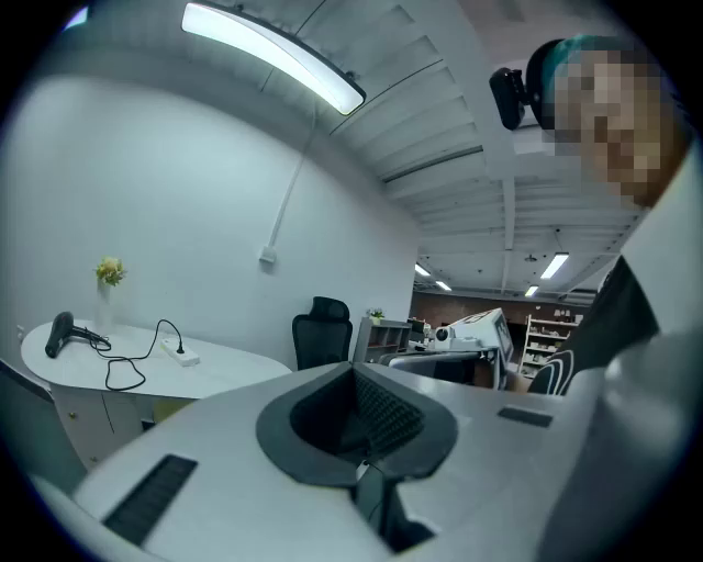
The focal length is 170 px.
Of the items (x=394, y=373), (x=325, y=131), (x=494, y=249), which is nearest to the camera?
(x=394, y=373)

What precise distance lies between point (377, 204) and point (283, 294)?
1.405 m

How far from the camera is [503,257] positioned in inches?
107.03

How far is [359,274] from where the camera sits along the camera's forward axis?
1620 millimetres

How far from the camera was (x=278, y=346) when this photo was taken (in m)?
1.097

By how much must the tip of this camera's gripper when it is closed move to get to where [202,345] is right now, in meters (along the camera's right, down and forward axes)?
(-0.825, 0.293, 0.583)

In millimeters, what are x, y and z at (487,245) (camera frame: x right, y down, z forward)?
(2482, -678, 2519)

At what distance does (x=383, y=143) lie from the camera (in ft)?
4.285

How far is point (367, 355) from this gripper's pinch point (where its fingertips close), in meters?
1.615

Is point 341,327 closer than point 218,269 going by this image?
No

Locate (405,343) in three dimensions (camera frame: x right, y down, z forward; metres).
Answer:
(0.713, 0.810, 2.068)

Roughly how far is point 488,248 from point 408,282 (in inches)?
75.79

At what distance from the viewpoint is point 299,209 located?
1167mm

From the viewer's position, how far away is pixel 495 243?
237.0 cm

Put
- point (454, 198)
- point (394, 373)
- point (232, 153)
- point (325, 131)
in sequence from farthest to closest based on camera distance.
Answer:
point (454, 198), point (325, 131), point (232, 153), point (394, 373)

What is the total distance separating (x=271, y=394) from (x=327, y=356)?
123.0cm

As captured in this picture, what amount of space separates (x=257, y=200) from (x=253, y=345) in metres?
0.973

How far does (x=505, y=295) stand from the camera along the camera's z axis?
13.577 feet

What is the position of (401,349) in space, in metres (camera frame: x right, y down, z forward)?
(0.635, 0.870, 1.997)

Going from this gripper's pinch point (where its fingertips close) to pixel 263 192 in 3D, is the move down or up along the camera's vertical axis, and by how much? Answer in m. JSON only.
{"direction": "up", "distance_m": 0.667}

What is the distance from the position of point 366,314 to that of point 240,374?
1.297m

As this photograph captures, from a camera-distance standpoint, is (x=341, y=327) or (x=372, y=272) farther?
(x=372, y=272)

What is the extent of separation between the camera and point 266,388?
0.067m

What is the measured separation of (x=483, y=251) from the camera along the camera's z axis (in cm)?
271.3

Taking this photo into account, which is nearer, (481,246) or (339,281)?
(339,281)

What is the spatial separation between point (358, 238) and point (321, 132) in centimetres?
110.4

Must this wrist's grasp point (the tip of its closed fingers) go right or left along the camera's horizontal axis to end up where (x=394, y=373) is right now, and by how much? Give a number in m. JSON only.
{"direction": "right", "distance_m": 0.019}
